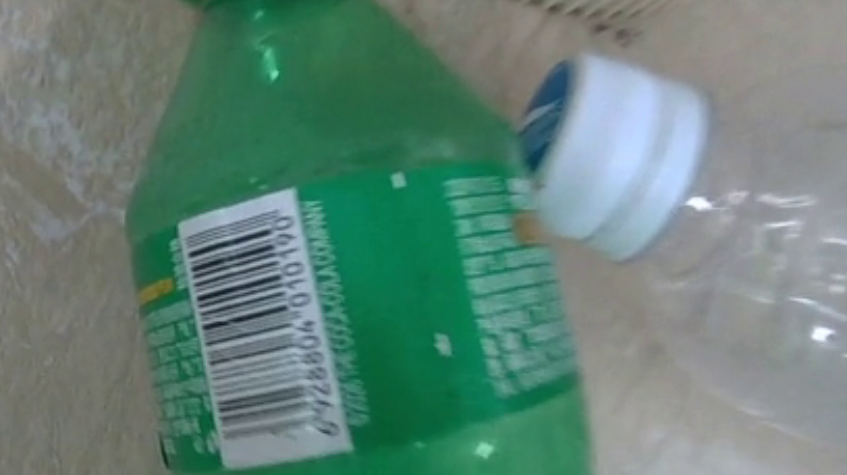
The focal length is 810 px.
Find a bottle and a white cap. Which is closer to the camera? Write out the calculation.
Bottle: at (372, 424), depth ~ 9.2 cm
White cap: at (613, 133), depth ~ 12.4 cm
Comparison: 9.2 < 12.4
Closer to the camera: bottle
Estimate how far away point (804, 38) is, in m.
0.186
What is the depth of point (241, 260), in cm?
9.7
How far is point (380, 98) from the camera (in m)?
0.106
